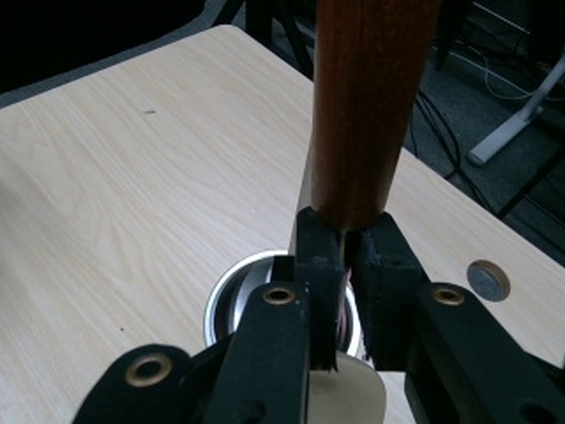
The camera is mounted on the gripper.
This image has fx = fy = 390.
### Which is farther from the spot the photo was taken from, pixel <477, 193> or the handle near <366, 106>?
My answer is pixel <477, 193>.

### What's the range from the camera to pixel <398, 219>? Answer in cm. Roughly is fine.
Estimated at 44 cm.

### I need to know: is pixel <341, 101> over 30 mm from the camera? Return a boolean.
True

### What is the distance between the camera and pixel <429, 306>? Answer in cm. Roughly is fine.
It's 7 cm away.

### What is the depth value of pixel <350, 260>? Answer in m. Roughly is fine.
About 0.10 m.

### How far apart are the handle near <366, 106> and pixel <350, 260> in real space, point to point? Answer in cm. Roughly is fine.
approx 5 cm

